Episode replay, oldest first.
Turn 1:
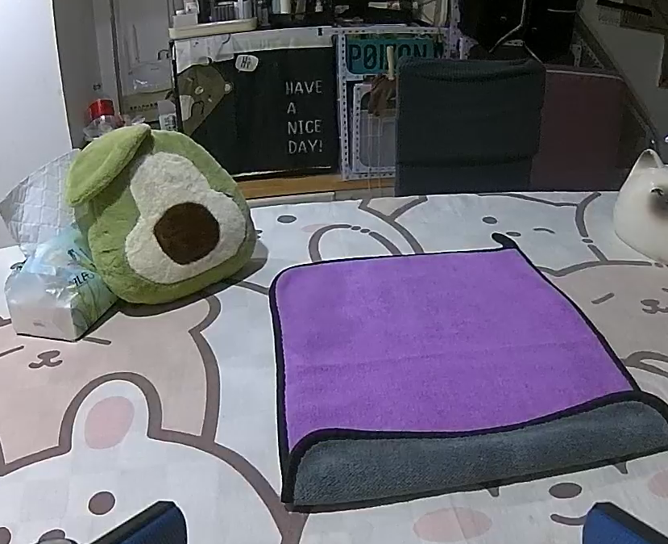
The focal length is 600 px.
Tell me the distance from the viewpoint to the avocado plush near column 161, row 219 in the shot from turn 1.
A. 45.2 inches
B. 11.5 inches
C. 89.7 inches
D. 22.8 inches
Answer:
D
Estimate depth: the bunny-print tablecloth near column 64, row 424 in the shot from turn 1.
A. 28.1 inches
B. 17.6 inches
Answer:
B
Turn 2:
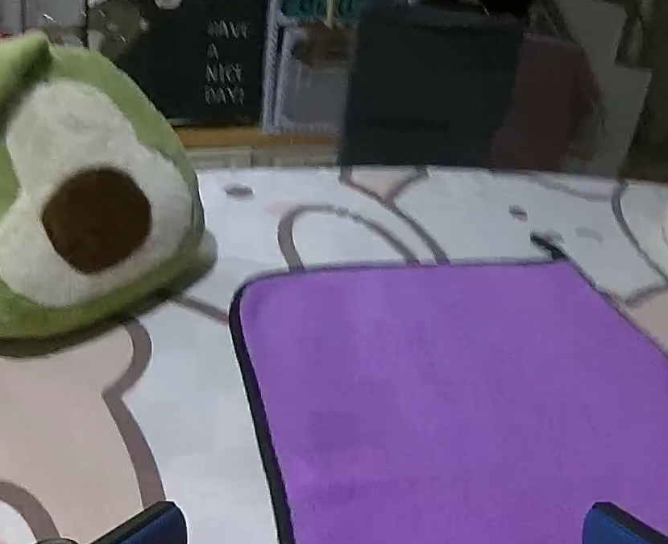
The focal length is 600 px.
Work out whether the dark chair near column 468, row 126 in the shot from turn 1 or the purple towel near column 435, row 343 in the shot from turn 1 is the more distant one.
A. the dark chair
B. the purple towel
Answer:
A
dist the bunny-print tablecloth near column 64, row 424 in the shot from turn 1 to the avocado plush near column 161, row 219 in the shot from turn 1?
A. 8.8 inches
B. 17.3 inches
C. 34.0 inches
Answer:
A
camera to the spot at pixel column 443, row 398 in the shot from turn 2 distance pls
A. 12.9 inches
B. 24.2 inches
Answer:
A
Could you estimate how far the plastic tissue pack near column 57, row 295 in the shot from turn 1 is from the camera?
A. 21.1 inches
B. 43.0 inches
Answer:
A
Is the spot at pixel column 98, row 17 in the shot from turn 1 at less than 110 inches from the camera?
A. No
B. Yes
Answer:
B
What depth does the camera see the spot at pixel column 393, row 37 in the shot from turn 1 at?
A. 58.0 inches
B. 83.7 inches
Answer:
B
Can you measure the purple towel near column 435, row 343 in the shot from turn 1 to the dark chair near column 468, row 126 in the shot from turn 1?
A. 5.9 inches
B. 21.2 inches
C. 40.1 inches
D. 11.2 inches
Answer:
C
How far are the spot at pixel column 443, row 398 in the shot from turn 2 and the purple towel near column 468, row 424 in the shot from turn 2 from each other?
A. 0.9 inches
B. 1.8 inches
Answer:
A
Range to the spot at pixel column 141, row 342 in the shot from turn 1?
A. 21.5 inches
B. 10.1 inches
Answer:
A
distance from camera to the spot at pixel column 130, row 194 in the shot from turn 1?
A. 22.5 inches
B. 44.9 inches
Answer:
A
